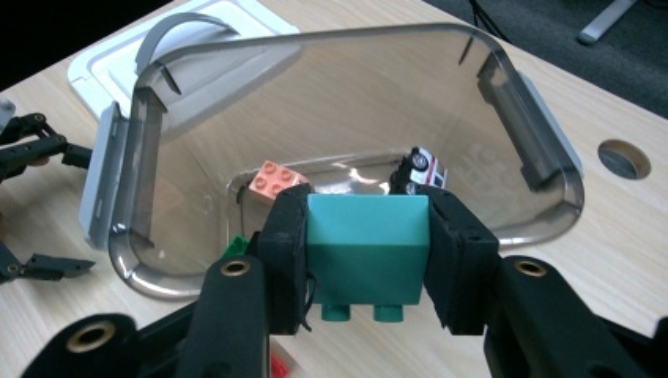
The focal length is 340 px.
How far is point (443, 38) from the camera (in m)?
0.24
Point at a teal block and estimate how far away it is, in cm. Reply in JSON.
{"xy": [366, 244], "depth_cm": 8.8}
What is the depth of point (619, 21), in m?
1.47
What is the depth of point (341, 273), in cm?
9.2
